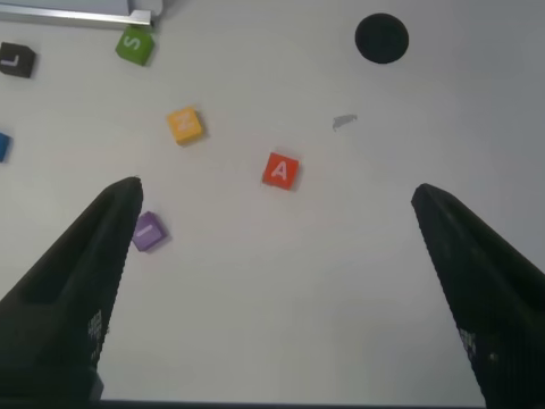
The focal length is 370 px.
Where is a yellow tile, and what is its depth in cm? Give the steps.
Location: (184, 123)
Edges: (179, 110), (190, 139)
Span in the image = √((190 - 179)² + (139 - 110)²) = 31 px
True span ≈ 3.3 cm
Distance from the camera = focal length · true span / span in the image = 370 · 3.3 / 31 = 39.4 cm
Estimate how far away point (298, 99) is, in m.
0.392
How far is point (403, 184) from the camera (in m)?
0.383
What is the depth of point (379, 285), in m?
0.371
